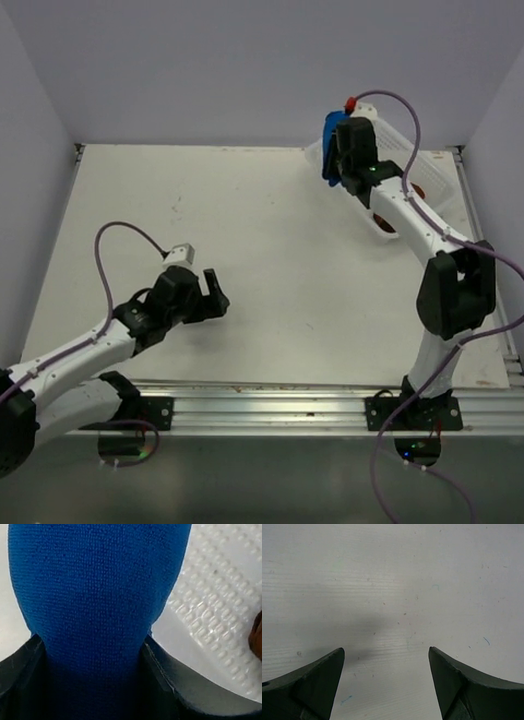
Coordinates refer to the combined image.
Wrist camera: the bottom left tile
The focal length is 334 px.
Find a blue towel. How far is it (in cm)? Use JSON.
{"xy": [102, 548], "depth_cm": 10.2}
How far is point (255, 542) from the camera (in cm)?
33.5
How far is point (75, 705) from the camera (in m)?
0.112
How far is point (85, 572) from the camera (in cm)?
10.3
